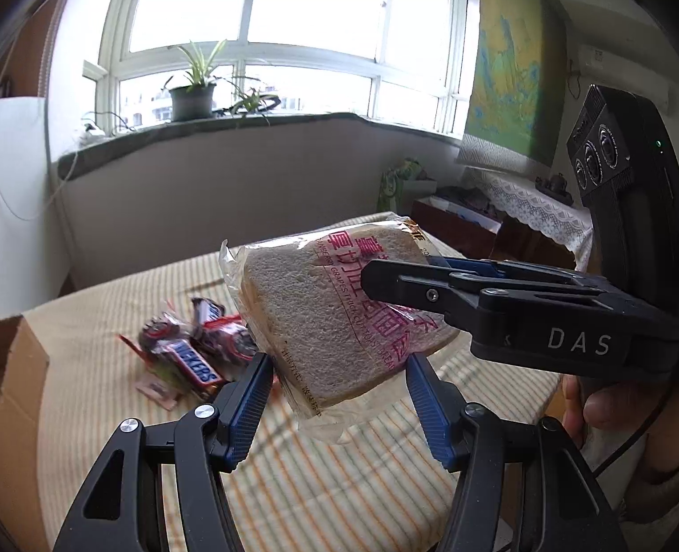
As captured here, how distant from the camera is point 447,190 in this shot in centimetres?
109.4

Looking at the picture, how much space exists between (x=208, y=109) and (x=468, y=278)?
84.9 cm

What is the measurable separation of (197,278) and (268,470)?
0.254 metres

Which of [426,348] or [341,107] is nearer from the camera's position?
[426,348]

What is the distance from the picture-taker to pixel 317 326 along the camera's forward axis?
0.112m

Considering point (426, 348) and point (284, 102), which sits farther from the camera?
point (284, 102)

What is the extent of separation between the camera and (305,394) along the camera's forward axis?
0.097m

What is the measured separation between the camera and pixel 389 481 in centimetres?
14.9

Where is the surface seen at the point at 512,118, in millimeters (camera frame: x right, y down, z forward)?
(952, -886, 1108)

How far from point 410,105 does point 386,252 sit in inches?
81.50

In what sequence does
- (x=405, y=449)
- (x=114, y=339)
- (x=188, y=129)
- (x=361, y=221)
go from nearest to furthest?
(x=405, y=449)
(x=114, y=339)
(x=361, y=221)
(x=188, y=129)

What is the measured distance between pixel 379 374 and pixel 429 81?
2.247 meters

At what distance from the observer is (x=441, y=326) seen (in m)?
0.129

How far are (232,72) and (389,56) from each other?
1.037m

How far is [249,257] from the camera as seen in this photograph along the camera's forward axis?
0.120 metres

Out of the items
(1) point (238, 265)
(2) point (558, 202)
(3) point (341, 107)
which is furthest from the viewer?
(3) point (341, 107)

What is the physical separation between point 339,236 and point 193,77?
2.621ft

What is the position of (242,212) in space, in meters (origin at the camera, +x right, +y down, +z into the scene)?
(-0.285, -0.189, 0.761)

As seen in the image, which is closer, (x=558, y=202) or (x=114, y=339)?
(x=114, y=339)

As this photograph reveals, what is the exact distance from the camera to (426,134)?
3.143 ft

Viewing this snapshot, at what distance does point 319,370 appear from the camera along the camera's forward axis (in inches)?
4.05

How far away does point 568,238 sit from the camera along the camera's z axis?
80.8cm

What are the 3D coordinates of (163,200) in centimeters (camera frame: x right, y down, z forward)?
(-47.7, -21.0, 61.1)
